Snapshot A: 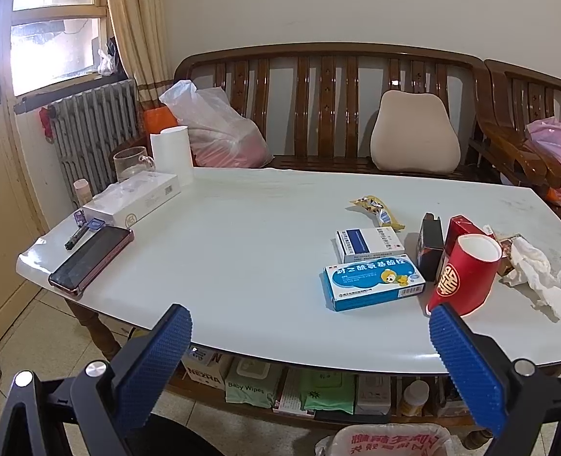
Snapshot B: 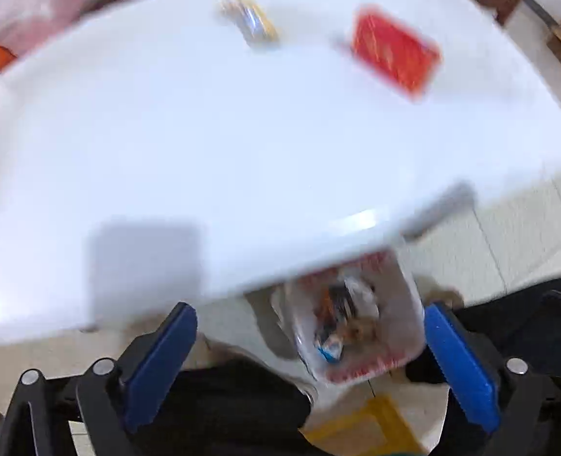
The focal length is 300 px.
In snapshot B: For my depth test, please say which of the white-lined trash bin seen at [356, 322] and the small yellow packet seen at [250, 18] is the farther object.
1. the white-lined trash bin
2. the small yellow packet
1

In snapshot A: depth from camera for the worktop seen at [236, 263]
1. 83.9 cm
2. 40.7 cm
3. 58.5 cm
2

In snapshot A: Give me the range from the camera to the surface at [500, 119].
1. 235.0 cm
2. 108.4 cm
2

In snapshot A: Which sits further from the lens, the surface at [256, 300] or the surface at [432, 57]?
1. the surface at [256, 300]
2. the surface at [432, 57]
2

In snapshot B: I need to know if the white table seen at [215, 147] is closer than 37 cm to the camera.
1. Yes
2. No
1

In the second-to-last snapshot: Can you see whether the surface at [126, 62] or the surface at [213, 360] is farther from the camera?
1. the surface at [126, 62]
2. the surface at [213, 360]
1

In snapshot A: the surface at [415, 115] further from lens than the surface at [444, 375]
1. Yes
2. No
1

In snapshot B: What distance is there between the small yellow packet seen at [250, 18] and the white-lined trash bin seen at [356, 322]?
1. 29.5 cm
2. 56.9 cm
2

